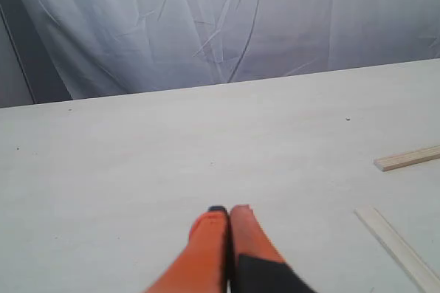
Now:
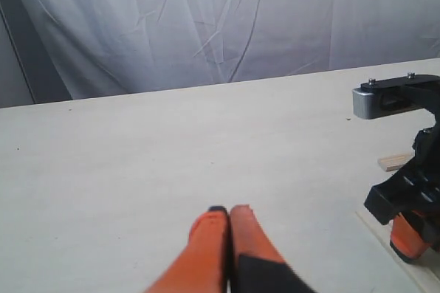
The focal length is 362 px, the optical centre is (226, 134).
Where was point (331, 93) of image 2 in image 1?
[330, 93]
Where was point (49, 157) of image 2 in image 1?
[49, 157]
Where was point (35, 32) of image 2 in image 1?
[35, 32]
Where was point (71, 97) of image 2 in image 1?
[71, 97]
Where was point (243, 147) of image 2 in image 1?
[243, 148]
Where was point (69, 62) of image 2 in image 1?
[69, 62]
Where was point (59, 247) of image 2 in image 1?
[60, 248]
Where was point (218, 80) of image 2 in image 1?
[217, 79]
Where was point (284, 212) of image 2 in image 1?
[284, 212]
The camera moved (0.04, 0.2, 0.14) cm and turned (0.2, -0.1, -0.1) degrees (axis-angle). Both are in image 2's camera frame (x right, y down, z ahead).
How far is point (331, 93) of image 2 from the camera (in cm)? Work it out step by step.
Same point in image 1: (330, 93)
Lens distortion: small
With the camera's turn undone = (330, 93) rotated by (-0.2, 0.1, 0.1) degrees = (331, 94)
Shift in y = 94 - 93 = 1 px, too small to triangulate
Depth: about 62.6 cm
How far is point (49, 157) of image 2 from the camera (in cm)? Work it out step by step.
Same point in image 1: (49, 157)
Lens distortion: small
With the camera's turn undone = (49, 157) rotated by (-0.2, 0.1, 0.1) degrees = (50, 158)
Shift in x = 50 - 49 = 1 px, too small to triangulate
Depth: about 50.1 cm
